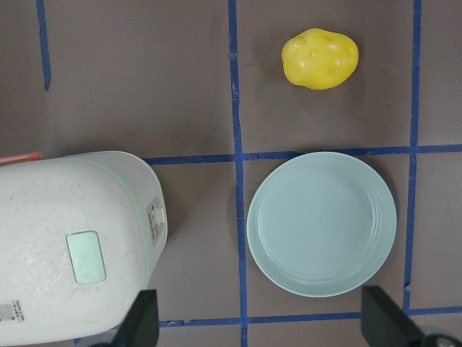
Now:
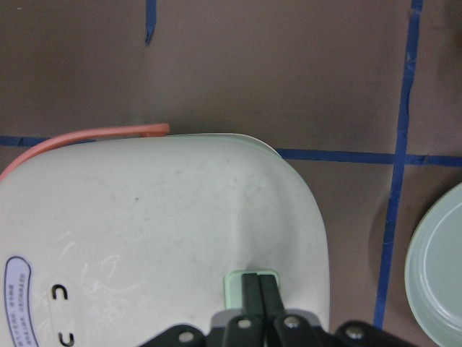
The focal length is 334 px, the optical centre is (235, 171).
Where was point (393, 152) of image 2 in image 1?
[233, 152]
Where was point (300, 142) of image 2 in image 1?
[167, 151]
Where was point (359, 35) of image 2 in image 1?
[197, 73]
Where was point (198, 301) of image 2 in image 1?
[53, 253]
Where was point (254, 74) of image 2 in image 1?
[127, 106]
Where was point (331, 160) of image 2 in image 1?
[191, 162]
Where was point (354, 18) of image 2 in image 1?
[192, 62]
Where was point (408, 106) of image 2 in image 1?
[239, 120]
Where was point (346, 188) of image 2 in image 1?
[205, 181]
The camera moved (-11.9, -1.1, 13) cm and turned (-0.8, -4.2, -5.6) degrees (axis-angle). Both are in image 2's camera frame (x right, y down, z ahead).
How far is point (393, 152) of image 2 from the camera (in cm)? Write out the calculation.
Same point in image 1: (233, 152)
Lens distortion: small
Without the rotation = (233, 152) rotated by (0.8, 4.2, 5.6) degrees = (260, 148)
Parallax in x = 260 − 393 = -133 px
Pixels from centre = 260 − 235 = 25 px
Depth = (focal length × move right − pixels from centre × move ahead) / parallax = (334 × (-11.9) − 25 × 13) / (-133) = (-3974.6 − 325) / (-133) = -4299.6 / (-133) = 32.3 cm
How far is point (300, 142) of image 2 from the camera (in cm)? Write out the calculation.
Same point in image 1: (167, 151)
Lens distortion: small
Without the rotation = (167, 151) rotated by (0.8, 4.2, 5.6) degrees = (195, 141)
Parallax in x = 195 − 300 = -105 px
Pixels from centre = 195 − 235 = -40 px
Depth = (focal length × move right − pixels from centre × move ahead) / parallax = (334 × (-11.9) − (-40) × 13) / (-105) = (-3974.6 − (-520)) / (-105) = -3454.6 / (-105) = 32.9 cm
